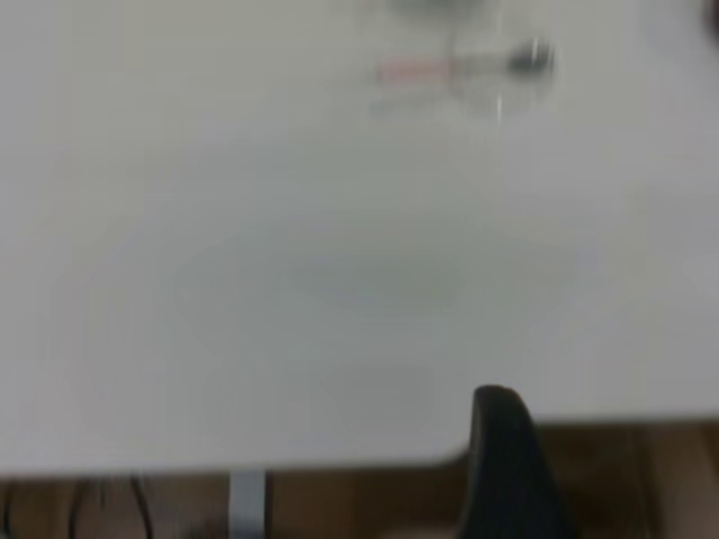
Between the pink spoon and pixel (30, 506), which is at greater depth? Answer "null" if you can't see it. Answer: pixel (30, 506)
